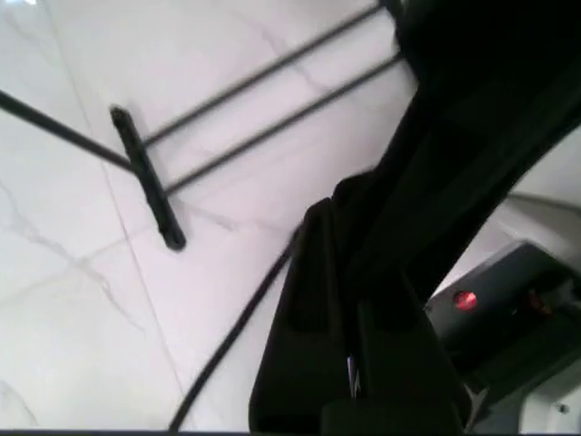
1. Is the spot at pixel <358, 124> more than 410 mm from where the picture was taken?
yep
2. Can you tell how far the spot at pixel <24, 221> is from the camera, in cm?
102.1 cm.
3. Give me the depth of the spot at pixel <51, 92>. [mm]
About 1080 mm from the camera.
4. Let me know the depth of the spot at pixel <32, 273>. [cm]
I'd say 98.9 cm.
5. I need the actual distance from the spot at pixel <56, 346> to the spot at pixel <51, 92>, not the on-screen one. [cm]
Roughly 67.0 cm.
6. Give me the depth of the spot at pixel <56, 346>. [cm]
94.2 cm or so.
